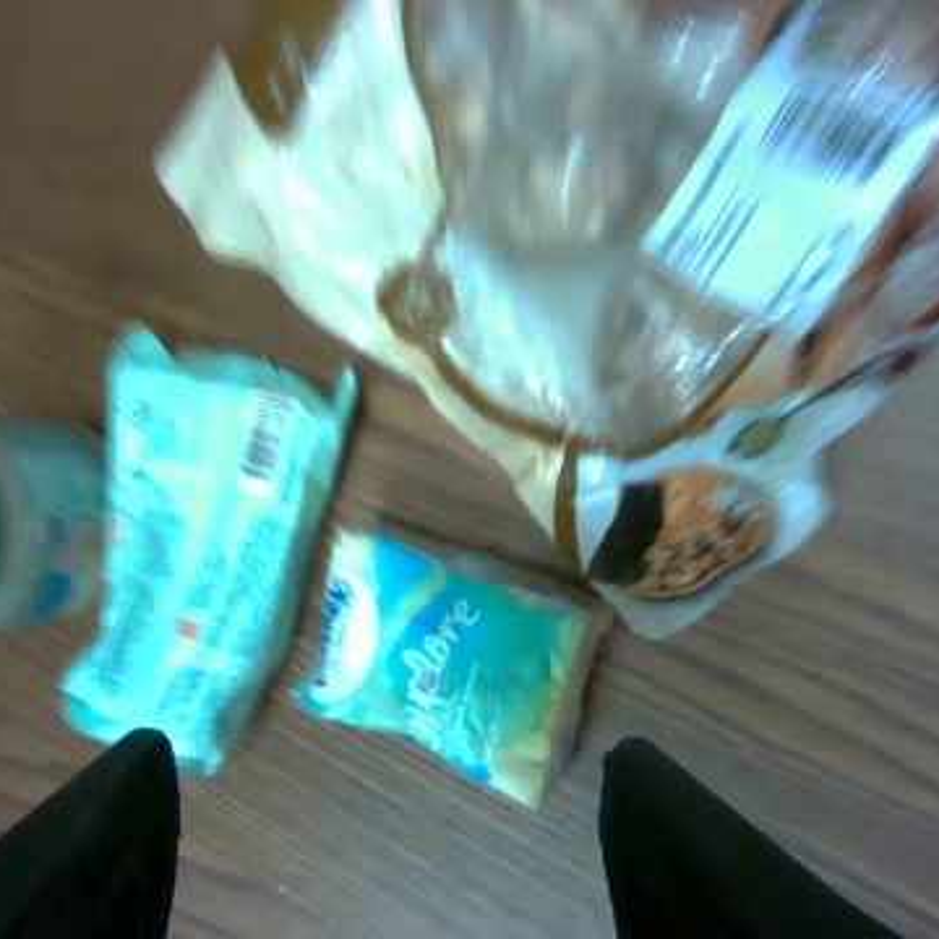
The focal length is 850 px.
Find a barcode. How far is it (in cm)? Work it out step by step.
Position in the image: (835, 129)
Edge pixels: (775, 114), (894, 147)
Apparent span = √((894 - 775)² + (147 - 114)²) = 123 px
Physical span ≈ 2.3 cm
Depth = focal length × physical span / apparent span = 850 × 2.3 / 123 = 15.9 cm
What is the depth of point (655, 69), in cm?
19.7
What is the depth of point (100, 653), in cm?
25.1
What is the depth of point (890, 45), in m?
0.164
